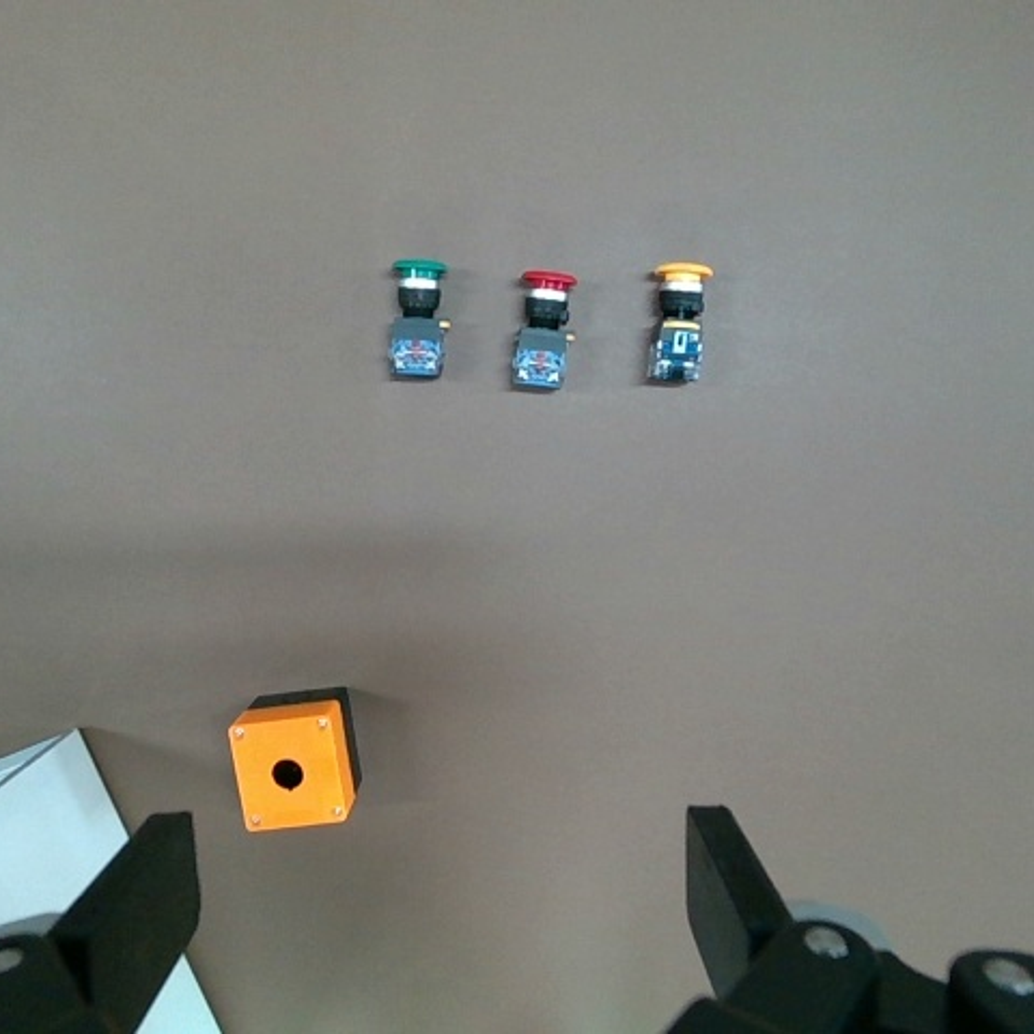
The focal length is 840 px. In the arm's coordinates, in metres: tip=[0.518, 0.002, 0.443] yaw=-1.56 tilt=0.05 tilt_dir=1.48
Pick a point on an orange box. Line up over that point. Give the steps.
Orange box: pixel (291, 742)
Spot straight below the gripper: (506, 533)
Gap right in the picture ≈ -0.147 m
Gap up in the picture ≈ -0.136 m
Picture right, in the arm's axes = (cos(yaw), sin(yaw)) = (cos(-1.56), sin(-1.56)) = (0.011, -1.000)
Picture up, in the arm's axes = (-sin(yaw), cos(yaw)) = (1.000, 0.011)
Move = gap right × picture right + gap up × picture up = -0.147 × (0.011, -1.000) + (-0.136) × (1.000, 0.011) = (-0.138, 0.146) m
Goal = tip + move = (0.518, 0.002) + (-0.138, 0.146) = (0.380, 0.148) m
Length of the move = √((-0.138)² + 0.146²) = 0.201 m
Lined up before the move (within 0.02 m)? 0.201 ≥ 0.02, so no
